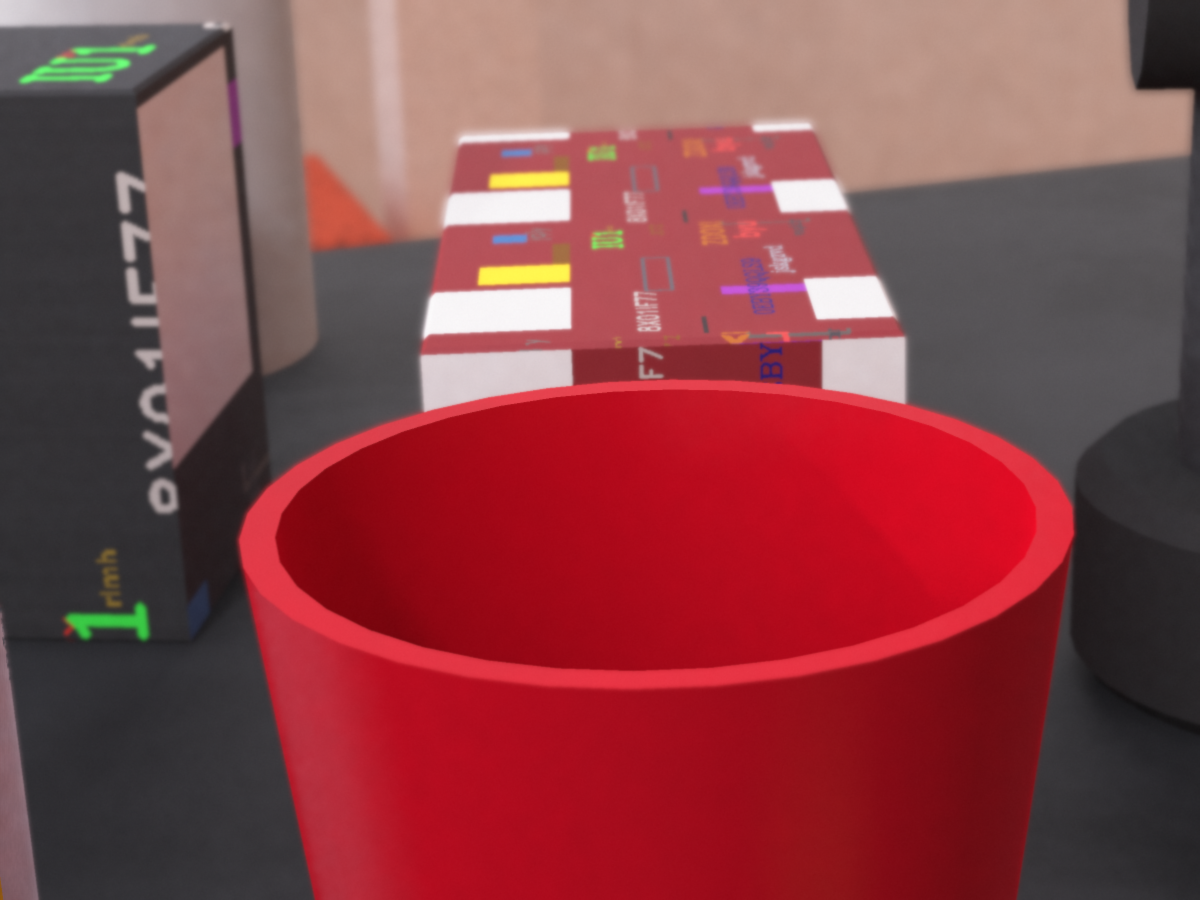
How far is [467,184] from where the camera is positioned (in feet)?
1.336

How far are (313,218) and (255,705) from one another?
6.676ft

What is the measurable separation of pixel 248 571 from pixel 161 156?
20.8 cm

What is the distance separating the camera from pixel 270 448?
504mm

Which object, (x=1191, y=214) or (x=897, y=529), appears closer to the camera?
(x=897, y=529)

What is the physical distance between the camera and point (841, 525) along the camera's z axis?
23.5cm

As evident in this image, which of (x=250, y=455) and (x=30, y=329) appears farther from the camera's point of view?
(x=250, y=455)

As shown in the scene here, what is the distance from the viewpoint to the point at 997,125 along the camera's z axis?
143.02 inches

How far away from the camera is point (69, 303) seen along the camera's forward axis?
39.4 cm

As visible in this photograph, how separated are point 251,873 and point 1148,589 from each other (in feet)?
0.448

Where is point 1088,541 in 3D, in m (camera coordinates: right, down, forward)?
(0.075, 0.014, 0.377)

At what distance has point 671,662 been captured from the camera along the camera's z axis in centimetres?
24.4

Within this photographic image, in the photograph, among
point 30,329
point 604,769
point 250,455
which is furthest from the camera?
point 250,455

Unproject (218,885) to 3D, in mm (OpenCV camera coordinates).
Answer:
(-52, 60, 337)

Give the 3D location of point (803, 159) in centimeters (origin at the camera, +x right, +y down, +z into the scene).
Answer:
(3.4, -4.9, 41.5)

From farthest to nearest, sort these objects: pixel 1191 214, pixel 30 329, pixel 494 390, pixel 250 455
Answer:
pixel 250 455 → pixel 30 329 → pixel 1191 214 → pixel 494 390

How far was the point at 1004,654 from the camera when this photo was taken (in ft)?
0.619

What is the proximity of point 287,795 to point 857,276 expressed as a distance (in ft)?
0.368

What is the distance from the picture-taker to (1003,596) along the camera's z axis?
189 mm

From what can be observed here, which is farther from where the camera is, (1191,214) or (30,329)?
(30,329)

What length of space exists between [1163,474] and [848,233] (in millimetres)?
61

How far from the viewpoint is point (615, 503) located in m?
0.241

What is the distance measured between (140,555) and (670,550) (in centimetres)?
18.6
